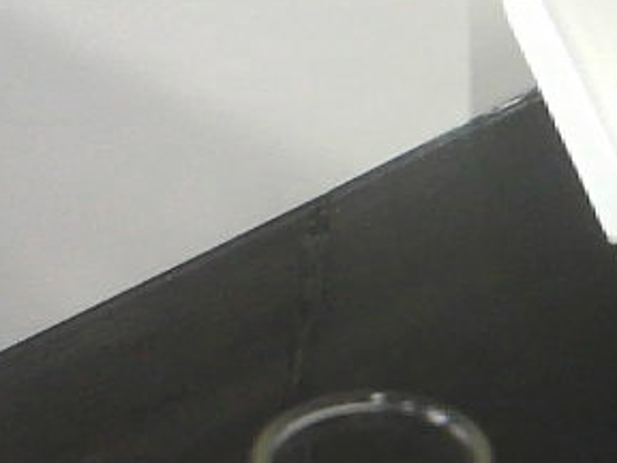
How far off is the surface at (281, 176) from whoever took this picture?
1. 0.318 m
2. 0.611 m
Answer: 2.
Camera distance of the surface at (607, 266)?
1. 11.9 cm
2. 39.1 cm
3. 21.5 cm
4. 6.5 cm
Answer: 2.
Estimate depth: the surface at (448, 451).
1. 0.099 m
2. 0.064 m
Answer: 1.
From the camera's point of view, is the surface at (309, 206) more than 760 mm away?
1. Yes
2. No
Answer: 2.
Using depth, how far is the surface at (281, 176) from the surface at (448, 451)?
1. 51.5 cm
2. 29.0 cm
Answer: 1.
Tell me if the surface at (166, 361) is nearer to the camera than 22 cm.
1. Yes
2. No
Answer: 2.
